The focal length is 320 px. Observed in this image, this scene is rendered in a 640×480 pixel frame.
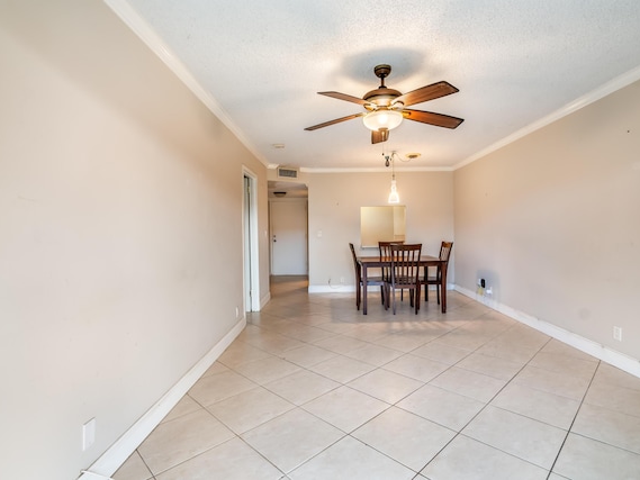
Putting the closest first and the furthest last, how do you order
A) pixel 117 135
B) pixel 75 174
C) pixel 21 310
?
pixel 21 310 < pixel 75 174 < pixel 117 135

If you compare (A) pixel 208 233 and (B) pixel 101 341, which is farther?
(A) pixel 208 233

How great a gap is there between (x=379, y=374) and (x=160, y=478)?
5.34 feet

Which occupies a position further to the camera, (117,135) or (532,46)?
(532,46)

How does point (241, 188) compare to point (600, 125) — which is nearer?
point (600, 125)

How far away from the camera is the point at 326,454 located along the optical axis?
1.69m

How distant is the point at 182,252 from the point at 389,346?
214cm

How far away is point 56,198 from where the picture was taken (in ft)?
4.23

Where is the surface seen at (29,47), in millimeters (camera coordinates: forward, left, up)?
(1180, 1028, 683)

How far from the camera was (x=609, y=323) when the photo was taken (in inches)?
105

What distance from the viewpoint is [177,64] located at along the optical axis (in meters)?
2.22

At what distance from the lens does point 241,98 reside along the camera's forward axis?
9.33 ft

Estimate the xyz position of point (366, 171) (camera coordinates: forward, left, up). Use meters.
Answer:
(6.03, -0.87, 1.29)

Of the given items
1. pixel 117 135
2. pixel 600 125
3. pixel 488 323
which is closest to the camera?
pixel 117 135

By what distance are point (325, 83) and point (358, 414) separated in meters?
2.43

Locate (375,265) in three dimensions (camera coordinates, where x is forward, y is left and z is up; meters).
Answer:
(4.46, -0.77, -0.36)

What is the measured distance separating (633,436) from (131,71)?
3.41 m

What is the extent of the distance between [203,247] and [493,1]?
101 inches

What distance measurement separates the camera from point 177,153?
7.47ft

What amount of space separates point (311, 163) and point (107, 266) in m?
4.33

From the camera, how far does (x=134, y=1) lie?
1673mm

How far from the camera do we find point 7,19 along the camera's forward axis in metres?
1.10

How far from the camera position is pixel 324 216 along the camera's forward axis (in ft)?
20.0
